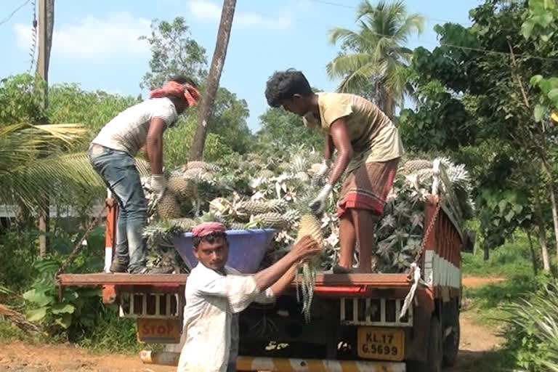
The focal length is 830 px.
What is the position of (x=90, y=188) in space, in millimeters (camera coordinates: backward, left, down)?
(-9188, 2081, 28)

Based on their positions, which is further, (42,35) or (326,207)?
(42,35)

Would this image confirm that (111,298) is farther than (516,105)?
No

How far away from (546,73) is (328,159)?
466 cm

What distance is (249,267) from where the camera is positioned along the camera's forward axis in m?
5.09

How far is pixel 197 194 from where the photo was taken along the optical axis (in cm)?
586

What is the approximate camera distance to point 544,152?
977cm

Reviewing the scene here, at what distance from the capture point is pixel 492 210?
32.6 feet

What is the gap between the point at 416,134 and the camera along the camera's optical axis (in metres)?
10.6

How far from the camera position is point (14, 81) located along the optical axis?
36.7 feet

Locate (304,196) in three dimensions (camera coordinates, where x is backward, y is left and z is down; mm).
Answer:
(-5449, -164, 69)

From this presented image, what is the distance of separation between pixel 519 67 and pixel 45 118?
6204mm

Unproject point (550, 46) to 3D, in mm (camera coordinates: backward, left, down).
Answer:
(-8766, -2857, -1473)

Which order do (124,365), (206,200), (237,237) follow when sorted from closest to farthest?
(237,237) → (206,200) → (124,365)

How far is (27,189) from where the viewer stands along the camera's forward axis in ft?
28.4

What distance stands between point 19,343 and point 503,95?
608 centimetres

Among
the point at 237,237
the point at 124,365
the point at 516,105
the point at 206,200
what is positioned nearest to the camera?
the point at 237,237

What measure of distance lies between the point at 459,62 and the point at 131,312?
602cm

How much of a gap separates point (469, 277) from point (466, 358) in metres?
13.5

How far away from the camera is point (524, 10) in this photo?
8.89 meters

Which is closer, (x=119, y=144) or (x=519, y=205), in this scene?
(x=119, y=144)

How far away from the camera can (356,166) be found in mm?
5270

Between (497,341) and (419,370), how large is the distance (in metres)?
5.22
